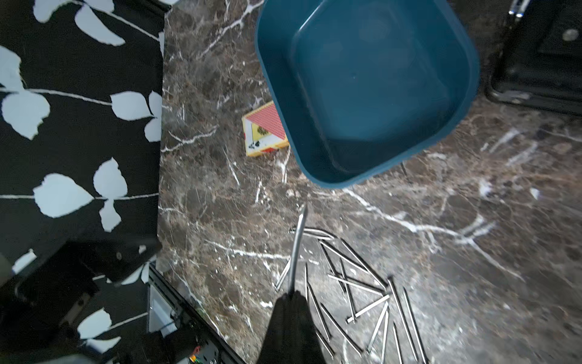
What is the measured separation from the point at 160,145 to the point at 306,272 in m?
0.552

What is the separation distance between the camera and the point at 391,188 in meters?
0.235

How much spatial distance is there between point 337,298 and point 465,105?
24.7 cm

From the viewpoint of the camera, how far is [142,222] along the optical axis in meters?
0.648

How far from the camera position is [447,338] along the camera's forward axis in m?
0.208

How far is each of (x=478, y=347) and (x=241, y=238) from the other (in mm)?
345

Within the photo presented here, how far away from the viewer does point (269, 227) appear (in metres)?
0.352

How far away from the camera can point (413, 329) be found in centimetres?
22.6

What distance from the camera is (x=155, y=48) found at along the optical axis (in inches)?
23.41

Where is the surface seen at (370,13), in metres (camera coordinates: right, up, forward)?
(0.096, 0.189, 0.239)

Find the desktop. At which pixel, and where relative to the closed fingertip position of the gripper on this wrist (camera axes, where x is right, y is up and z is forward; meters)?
[219,205], offset (-0.147, 0.014, 0.341)

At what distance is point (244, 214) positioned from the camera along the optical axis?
391mm

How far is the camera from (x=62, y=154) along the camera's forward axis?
0.495 m

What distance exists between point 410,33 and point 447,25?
76 mm

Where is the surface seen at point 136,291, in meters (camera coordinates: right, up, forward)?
(-0.503, -0.324, 0.675)

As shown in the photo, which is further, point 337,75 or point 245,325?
point 245,325

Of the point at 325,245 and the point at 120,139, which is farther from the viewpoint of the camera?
the point at 120,139

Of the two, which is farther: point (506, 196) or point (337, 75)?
point (337, 75)

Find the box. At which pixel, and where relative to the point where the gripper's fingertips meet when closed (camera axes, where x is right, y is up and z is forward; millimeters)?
(265, 130), offset (-36, 134, 229)
